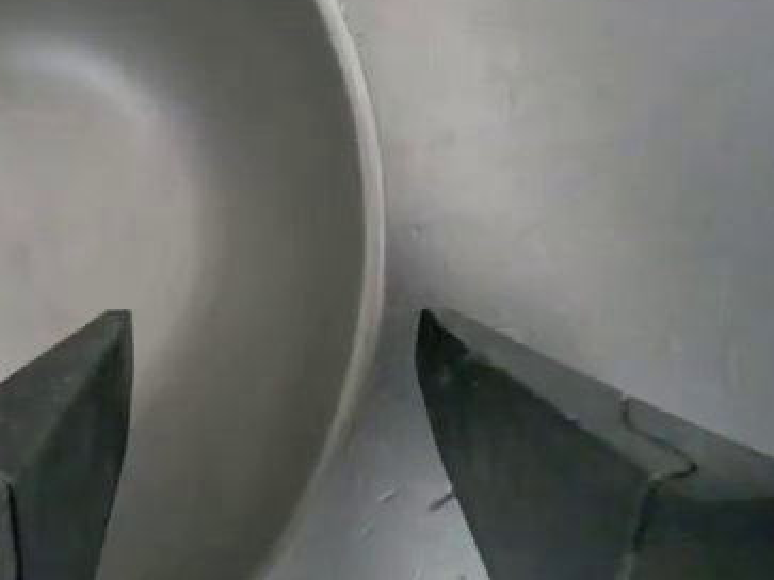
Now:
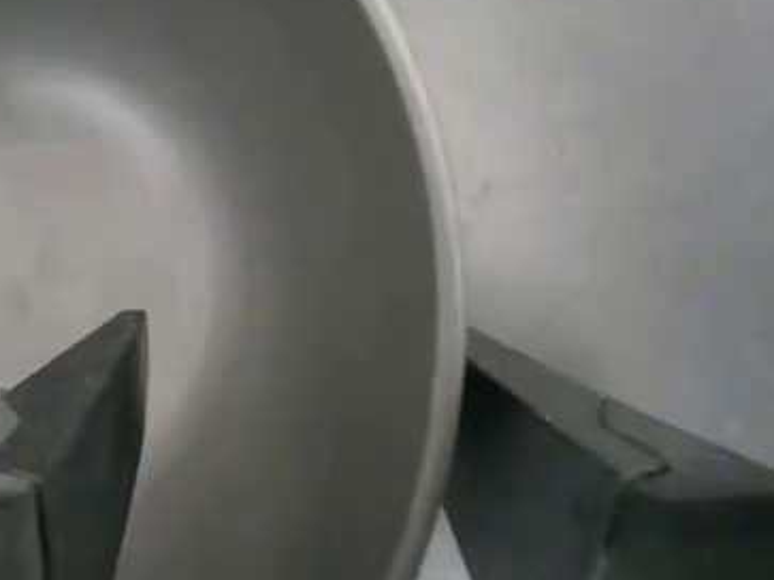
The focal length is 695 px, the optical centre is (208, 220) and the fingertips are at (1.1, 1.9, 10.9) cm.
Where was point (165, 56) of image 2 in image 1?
[148, 27]
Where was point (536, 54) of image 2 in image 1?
[491, 15]
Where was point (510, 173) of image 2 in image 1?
[468, 126]
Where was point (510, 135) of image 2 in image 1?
[467, 90]
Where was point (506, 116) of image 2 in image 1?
[463, 72]
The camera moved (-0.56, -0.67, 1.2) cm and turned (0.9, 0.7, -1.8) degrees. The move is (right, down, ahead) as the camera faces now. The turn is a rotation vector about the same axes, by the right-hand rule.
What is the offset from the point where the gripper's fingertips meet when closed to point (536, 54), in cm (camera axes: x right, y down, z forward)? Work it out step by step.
Match in image 1: (491, 15)
Lens distortion: small
With the camera's turn undone = (491, 15) rotated by (-0.9, -0.7, 1.8) degrees = (486, 37)
Disparity in x = 486 - 536 = -50 px
Pixels from centre = 486 - 208 = 278 px
Depth = (focal length * move right - pixels from centre * move ahead) / disparity = (695 * (-0.56) - 278 * 1.2) / (-50) = (-389.2 - 333.6) / (-50) = -722.8 / (-50) = 14.5 cm
Right of the camera = (x - centre x) * depth / focal length = (536 - 208) * 14.5 / 695 = 6.8 cm
Down from the camera = (y - centre y) * depth / focal length = (54 - 220) * 14.5 / 695 = -3.5 cm
From the fingertips = (right, down, depth) - fingertips = (6.8, -3.5, 14.5) - (1.1, 1.9, 10.9) = (5.7, -5.4, 3.6) cm
Between the fingers? no
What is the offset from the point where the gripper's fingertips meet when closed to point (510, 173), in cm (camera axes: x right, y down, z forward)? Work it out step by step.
Match in image 1: (468, 126)
Lens distortion: small
With the camera's turn undone = (468, 126) rotated by (-0.9, -0.7, 1.8) degrees = (461, 146)
Disparity in x = 461 - 510 = -49 px
Pixels from centre = 461 - 208 = 253 px
Depth = (focal length * move right - pixels from centre * move ahead) / disparity = (695 * (-0.56) - 253 * 1.2) / (-49) = (-389.2 - 303.6) / (-49) = -692.8 / (-49) = 14.1 cm
Right of the camera = (x - centre x) * depth / focal length = (510 - 208) * 14.1 / 695 = 6.1 cm
Down from the camera = (y - centre y) * depth / focal length = (173 - 220) * 14.1 / 695 = -1.0 cm
From the fingertips = (right, down, depth) - fingertips = (6.1, -1.0, 14.1) - (1.1, 1.9, 10.9) = (5.0, -2.9, 3.2) cm
Between the fingers? no
